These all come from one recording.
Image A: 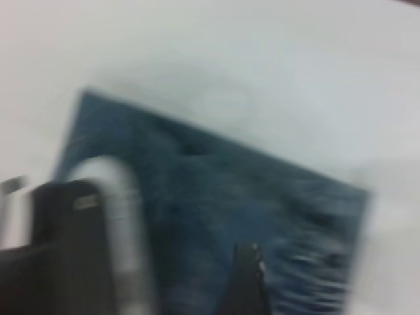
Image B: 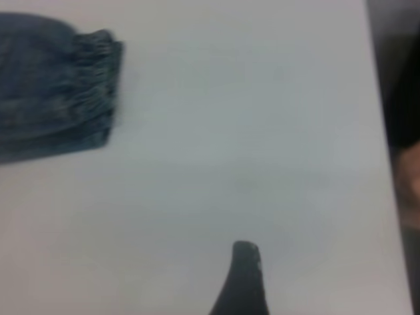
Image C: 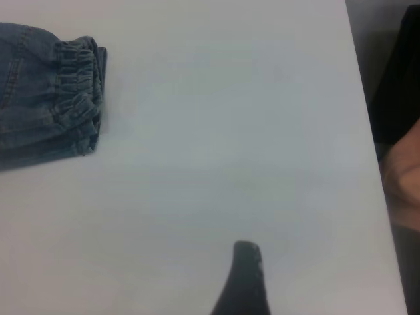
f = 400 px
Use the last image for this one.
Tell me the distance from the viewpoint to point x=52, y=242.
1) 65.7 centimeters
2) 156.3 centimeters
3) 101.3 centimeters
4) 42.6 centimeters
4

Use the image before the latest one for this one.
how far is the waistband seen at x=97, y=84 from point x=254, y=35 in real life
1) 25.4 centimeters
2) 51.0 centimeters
1

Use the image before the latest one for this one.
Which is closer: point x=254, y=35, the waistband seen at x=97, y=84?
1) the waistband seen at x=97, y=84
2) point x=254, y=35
1

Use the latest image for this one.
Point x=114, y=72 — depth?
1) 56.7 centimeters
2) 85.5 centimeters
1

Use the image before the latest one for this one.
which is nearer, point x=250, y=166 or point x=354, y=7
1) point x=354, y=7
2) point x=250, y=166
2

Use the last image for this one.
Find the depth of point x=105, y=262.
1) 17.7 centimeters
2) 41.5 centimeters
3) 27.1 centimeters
2

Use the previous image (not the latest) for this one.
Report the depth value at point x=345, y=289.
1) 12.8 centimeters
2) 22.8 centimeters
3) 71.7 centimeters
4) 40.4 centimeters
4

